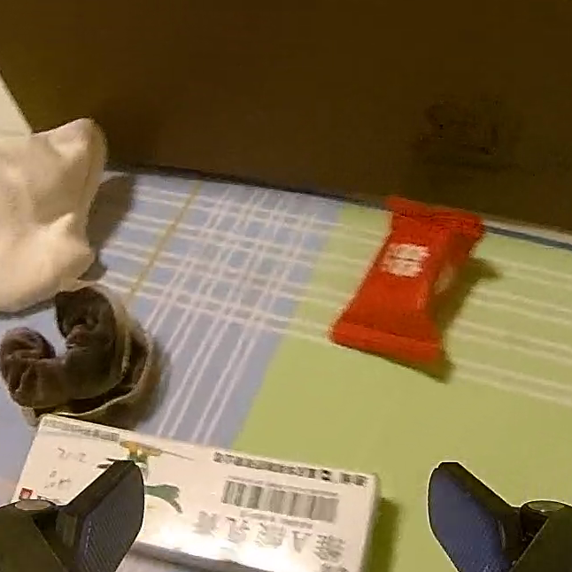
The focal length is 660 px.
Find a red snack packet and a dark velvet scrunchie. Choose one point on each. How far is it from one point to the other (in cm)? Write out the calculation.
Red snack packet: pixel (408, 280), depth ≈ 24.7 cm
Dark velvet scrunchie: pixel (81, 363), depth ≈ 24.1 cm
Difference across the image ≈ 12.7 cm
Depth difference = 24.7 - 24.1 = 0.6 cm
Total distance = √(difference across the image² + depth difference²) = √(12.7² + 0.6²) = 12.7 cm
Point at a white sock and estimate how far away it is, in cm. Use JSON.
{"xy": [23, 225], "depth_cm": 29.3}
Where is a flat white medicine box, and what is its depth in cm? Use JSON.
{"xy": [216, 514], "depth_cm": 20.7}
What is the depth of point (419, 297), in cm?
24.2
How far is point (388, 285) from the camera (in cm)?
25.1
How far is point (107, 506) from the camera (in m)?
0.110
